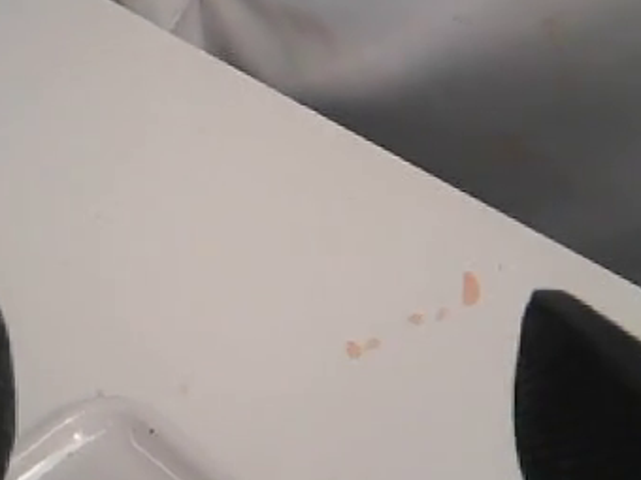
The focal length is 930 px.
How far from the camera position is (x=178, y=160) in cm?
56.3

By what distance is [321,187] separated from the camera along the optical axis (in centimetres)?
54.1

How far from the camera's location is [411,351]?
448 mm

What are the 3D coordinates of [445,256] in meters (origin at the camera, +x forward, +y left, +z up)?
(0.497, -0.065, -0.008)

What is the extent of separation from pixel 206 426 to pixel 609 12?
357mm

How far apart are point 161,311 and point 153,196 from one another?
3.70 inches

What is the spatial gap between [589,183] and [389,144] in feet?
0.555

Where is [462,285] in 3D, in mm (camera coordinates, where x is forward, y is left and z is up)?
(480, -71, -22)

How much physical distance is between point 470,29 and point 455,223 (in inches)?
7.68

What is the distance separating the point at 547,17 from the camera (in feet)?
1.991

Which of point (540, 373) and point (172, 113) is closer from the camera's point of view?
point (540, 373)

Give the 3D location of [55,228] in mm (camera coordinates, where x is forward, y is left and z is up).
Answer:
(516, 149, 6)

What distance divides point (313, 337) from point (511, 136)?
286 mm

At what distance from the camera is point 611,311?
46.7 centimetres

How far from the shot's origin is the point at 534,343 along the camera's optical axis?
11.6 cm

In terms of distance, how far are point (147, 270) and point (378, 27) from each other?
0.312m

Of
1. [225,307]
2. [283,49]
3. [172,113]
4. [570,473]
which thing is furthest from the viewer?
[283,49]

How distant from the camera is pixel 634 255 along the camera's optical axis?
66.0 cm

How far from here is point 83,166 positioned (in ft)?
1.834

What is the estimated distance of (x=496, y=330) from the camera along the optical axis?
45.7 centimetres

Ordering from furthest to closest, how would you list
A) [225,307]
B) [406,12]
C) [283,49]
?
[283,49] → [406,12] → [225,307]

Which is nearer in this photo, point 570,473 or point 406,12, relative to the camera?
point 570,473

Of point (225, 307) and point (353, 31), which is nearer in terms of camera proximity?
point (225, 307)
